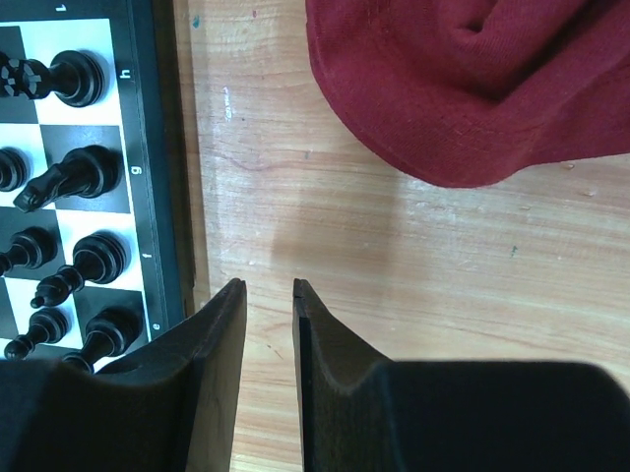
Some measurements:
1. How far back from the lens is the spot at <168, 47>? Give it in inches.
The depth is 5.4 inches.
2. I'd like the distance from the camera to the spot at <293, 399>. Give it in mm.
Its depth is about 191 millimetres.
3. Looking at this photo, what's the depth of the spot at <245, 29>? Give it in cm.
13.8 centimetres or so.
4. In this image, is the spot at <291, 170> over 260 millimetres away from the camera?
No
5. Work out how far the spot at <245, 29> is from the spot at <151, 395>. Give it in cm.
Estimated: 12.7 centimetres.
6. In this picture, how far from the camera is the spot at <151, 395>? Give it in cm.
About 4.6 centimetres.
